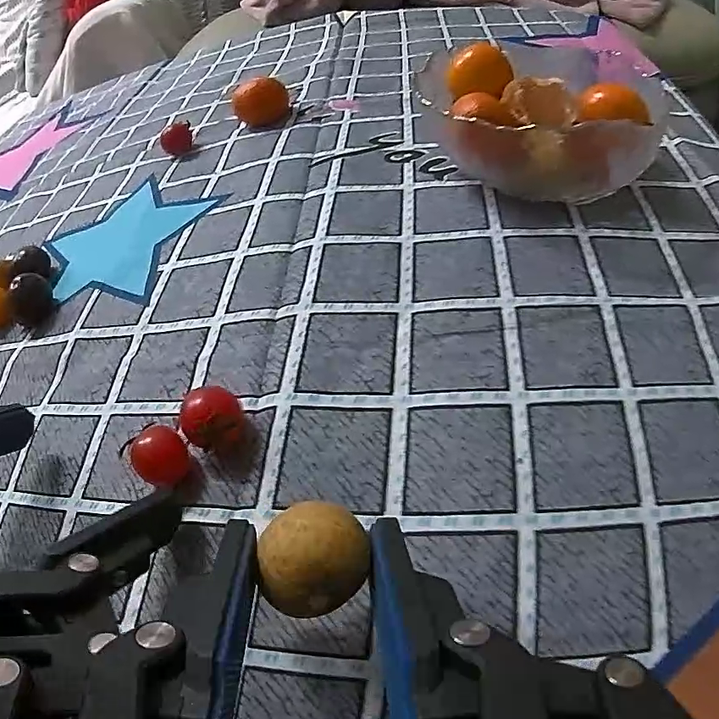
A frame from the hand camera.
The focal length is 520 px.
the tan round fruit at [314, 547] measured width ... 0.9 inches
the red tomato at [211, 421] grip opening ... 0.9 inches
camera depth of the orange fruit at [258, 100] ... 11.8 inches
